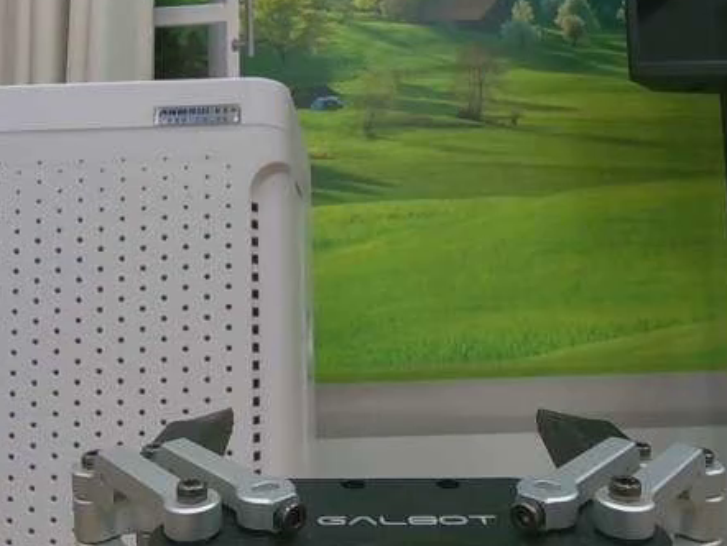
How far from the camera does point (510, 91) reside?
3.502 feet

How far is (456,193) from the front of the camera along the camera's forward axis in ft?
3.453

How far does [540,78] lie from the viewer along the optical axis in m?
1.069

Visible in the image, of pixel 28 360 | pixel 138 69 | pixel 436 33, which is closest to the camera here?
pixel 28 360

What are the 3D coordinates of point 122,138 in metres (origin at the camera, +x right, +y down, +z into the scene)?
(-0.195, -0.108, 0.518)

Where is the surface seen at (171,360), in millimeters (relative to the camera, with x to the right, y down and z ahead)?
(-149, 69, 500)

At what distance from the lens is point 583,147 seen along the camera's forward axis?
1.057 m

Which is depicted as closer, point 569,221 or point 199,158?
point 199,158

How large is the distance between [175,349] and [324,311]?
1.773 feet

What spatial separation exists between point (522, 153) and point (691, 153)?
0.275 m

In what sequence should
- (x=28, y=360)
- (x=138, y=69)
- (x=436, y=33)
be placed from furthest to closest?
(x=436, y=33) → (x=138, y=69) → (x=28, y=360)

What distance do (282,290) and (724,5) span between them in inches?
26.60

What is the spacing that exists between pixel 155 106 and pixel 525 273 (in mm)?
685

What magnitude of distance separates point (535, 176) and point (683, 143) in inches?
9.76

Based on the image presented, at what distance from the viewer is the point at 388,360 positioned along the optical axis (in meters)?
1.029

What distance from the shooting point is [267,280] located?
1.705 feet

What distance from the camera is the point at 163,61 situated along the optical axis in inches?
42.48

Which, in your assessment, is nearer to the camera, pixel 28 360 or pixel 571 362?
pixel 28 360

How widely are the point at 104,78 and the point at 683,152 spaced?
906mm

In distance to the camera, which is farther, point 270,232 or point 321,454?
point 321,454

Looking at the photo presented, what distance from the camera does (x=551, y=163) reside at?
1.055m

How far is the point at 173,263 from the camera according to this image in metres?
0.508

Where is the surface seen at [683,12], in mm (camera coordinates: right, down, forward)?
(394, -322, 797)
